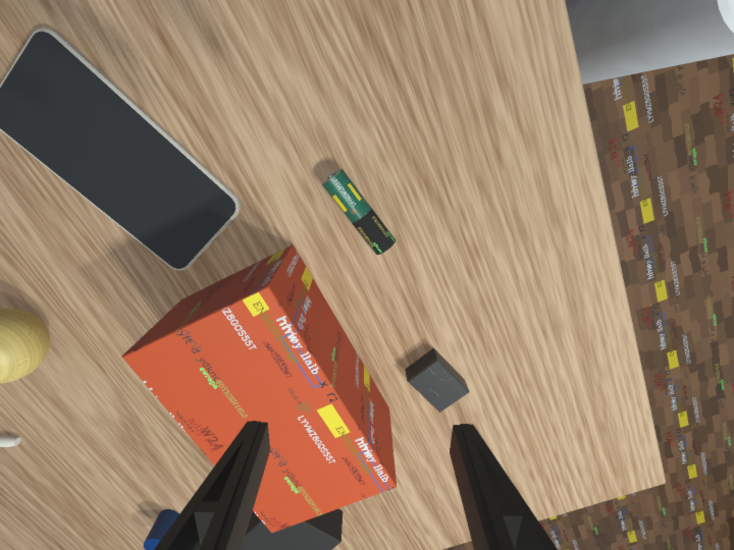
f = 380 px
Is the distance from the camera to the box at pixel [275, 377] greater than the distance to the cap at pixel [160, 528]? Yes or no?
no

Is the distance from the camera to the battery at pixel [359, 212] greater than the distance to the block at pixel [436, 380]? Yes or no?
no

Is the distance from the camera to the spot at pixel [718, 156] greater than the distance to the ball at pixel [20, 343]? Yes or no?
yes

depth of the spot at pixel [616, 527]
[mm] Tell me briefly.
The distance between the lens and the spot at pixel [616, 527] is 1408 millimeters.

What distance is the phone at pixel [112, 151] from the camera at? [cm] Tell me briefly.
Along the camera's viewing axis, the phone at pixel [112, 151] is 26.2 centimeters out.

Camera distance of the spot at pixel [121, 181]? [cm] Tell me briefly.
From the viewpoint of this photo, the spot at pixel [121, 181] is 26.9 centimeters away.

